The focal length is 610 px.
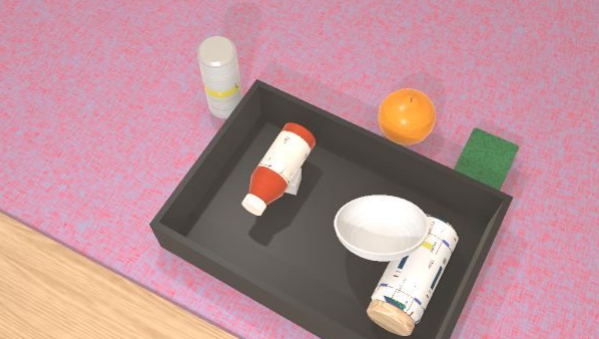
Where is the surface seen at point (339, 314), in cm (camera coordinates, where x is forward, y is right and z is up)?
(78.0, 5.0, -18.4)

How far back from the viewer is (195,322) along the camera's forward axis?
1696 millimetres

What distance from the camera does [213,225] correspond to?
0.839 metres

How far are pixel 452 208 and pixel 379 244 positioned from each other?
0.147 meters

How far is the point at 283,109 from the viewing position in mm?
883

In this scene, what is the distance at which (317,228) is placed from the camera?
2.748 feet

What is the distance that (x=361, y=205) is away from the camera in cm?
80.3

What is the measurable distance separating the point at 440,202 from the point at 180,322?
1.062 m

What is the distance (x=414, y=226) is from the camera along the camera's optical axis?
2.552 feet

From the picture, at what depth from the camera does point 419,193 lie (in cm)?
86.4

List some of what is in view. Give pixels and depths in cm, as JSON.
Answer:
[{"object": "jar", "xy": [413, 280], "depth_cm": 73.7}, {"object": "bottle", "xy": [278, 166], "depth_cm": 79.6}, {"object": "can", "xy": [220, 74], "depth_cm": 82.9}, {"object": "bowl", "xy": [381, 227], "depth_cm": 79.3}]

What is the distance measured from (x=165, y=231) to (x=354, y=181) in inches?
10.92

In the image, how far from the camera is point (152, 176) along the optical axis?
34.64 inches

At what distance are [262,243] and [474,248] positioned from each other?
11.13 inches

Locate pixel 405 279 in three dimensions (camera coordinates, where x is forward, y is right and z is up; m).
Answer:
(0.737, 0.127, -0.132)
